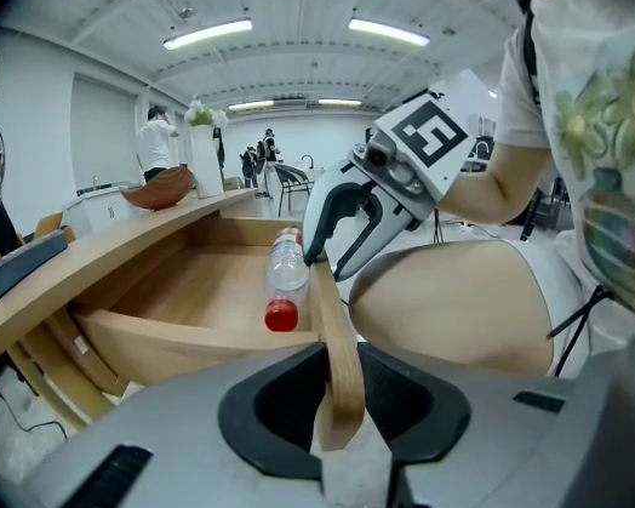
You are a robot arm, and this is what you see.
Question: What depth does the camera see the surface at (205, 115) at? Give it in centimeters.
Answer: 46.0 centimeters, roughly.

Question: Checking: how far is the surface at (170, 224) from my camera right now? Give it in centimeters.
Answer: 20.1 centimeters.

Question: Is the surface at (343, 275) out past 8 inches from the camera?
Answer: no

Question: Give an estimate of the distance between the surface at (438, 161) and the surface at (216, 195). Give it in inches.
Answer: About 24.8 inches apart.

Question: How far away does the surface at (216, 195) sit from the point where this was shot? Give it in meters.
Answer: About 0.564 meters from the camera.

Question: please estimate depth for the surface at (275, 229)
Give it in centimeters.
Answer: Approximately 41.6 centimeters.

